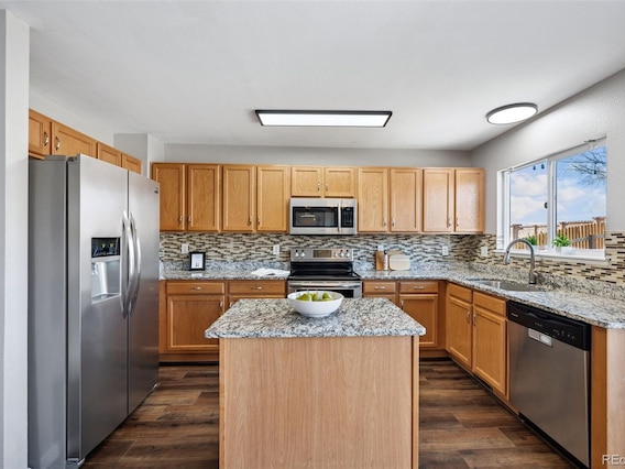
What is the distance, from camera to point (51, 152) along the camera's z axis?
2.30 metres

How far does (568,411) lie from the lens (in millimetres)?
1774

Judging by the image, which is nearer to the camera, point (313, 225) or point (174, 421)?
point (174, 421)

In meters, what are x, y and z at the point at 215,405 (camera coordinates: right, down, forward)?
(-0.77, 1.36, 2.52)

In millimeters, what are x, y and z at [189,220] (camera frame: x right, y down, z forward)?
(-1394, -157, 3631)

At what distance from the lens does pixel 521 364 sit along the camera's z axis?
2.16 m

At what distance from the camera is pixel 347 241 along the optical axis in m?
4.00

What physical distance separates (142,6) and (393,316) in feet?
6.69

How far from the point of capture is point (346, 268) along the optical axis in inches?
153

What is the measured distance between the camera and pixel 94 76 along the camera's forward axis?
7.46ft

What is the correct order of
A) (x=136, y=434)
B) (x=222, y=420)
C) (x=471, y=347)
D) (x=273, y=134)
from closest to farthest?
1. (x=222, y=420)
2. (x=136, y=434)
3. (x=471, y=347)
4. (x=273, y=134)

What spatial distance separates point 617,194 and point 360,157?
2.53 meters

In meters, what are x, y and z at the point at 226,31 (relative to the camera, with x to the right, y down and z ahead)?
(-0.47, -1.11, 1.74)

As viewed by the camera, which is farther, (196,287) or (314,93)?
(196,287)

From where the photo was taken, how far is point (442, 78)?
2198mm

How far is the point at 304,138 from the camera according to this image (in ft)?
11.7

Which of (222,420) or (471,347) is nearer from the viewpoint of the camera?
(222,420)

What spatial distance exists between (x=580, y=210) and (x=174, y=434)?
3.50 metres

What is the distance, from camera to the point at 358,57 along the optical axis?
77.1 inches

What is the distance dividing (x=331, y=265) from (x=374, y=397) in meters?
2.38

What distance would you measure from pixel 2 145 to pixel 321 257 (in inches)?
114

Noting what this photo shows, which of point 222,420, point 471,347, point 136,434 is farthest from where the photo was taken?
point 471,347

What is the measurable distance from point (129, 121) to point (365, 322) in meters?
3.04
